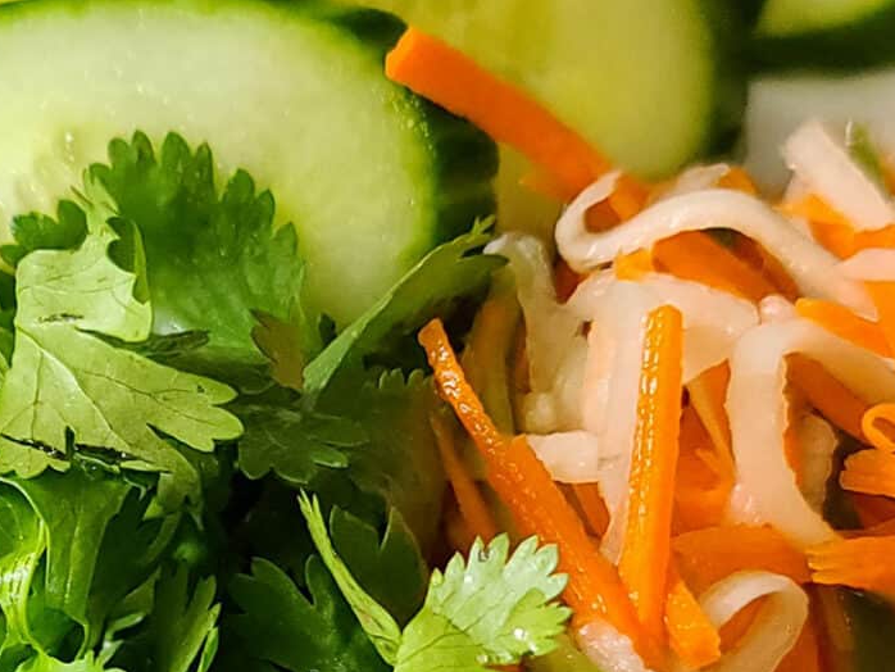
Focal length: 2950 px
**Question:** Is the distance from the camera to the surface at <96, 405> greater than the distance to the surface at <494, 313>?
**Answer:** No.

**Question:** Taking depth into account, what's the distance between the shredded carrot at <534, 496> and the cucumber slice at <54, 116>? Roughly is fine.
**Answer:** 5 cm.

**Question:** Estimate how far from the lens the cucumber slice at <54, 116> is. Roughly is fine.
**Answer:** 24 cm.

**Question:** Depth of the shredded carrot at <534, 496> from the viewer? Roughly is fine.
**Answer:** 22 cm.

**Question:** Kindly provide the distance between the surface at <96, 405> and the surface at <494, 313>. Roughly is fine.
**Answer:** 5 cm.

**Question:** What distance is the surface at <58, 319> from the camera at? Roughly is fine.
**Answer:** 20 cm.

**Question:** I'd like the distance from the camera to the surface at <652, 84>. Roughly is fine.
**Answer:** 25 cm.

